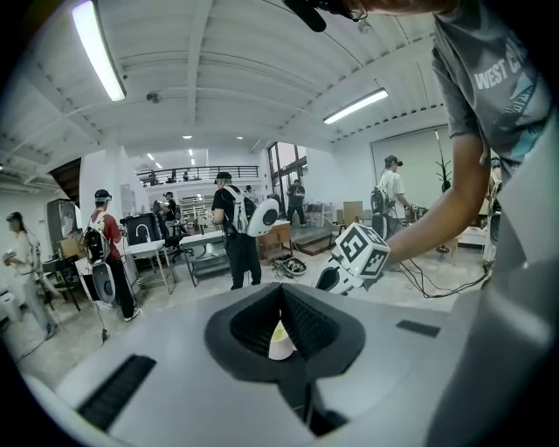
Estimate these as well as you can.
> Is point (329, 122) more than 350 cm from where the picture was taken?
nope
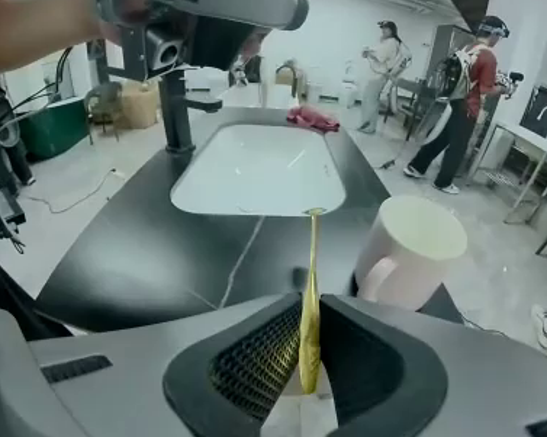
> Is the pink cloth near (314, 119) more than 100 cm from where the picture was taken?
nope
